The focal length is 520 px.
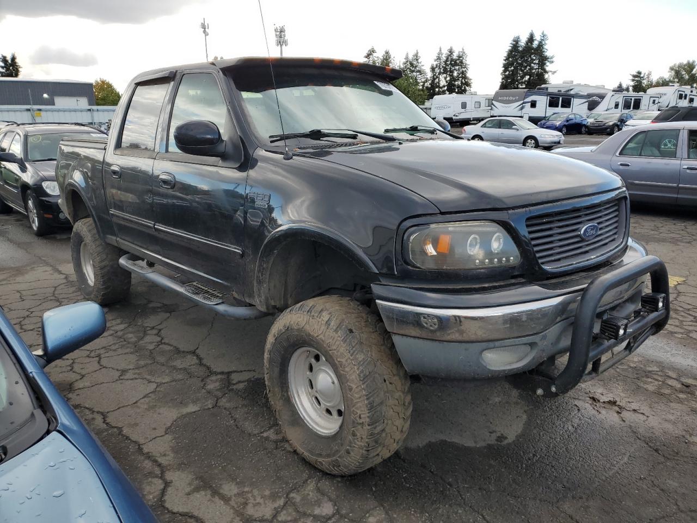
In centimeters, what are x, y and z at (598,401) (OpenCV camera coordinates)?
(152, 86, 320)

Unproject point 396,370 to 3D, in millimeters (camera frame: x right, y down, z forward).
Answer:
(206, 473, 2271)

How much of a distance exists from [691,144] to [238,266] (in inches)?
304

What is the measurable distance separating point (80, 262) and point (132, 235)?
57.5 inches

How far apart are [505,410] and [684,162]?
258 inches

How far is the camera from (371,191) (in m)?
2.25

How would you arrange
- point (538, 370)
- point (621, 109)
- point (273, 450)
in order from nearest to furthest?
point (538, 370)
point (273, 450)
point (621, 109)

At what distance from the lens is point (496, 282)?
2.14 m

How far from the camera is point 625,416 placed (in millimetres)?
3039

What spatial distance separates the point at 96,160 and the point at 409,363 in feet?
11.2

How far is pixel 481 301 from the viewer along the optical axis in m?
2.03

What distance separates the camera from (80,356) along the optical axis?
3.90 m

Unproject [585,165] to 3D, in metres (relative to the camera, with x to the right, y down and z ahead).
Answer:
(1.28, -0.51, 2.82)

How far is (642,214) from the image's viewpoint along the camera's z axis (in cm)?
878

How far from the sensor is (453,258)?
2109 millimetres

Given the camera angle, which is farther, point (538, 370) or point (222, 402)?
point (222, 402)

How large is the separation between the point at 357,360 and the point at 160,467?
48.4 inches

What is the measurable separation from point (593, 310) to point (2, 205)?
36.9ft

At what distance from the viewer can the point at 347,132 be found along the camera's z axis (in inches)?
122

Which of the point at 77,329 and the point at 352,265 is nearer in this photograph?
the point at 77,329

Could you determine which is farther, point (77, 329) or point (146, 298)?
point (146, 298)

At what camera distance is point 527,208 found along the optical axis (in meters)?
2.21

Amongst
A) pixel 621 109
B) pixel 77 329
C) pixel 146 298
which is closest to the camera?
pixel 77 329
